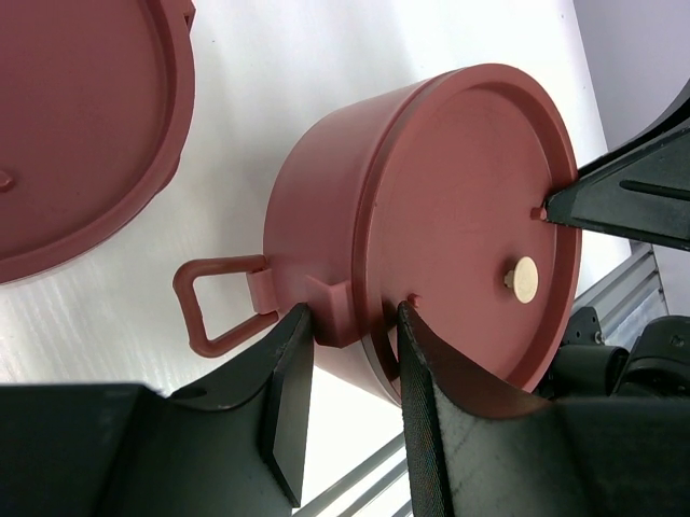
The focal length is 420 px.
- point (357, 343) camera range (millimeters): 135
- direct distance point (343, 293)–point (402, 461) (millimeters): 234
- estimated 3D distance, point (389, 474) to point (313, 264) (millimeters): 225
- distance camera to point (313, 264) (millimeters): 144
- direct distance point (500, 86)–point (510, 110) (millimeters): 18
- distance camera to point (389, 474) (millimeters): 303
